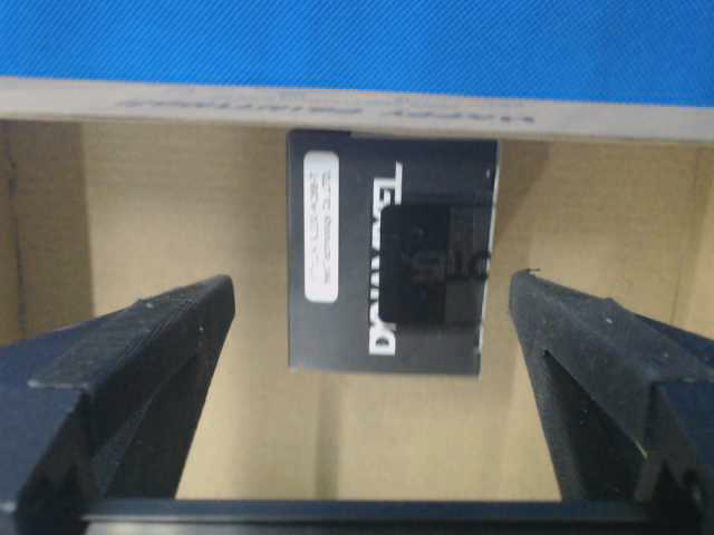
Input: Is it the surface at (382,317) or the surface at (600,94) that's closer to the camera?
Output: the surface at (382,317)
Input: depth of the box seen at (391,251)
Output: 0.165 m
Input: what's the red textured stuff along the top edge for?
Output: It's blue, not red.
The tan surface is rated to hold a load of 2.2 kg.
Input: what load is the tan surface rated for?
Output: 2.2 kg
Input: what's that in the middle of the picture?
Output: It's a black box with white lettering and a white label.
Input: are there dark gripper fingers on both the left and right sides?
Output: Yes, there's a dark finger on each side.
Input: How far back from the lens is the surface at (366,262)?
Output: 0.167 m
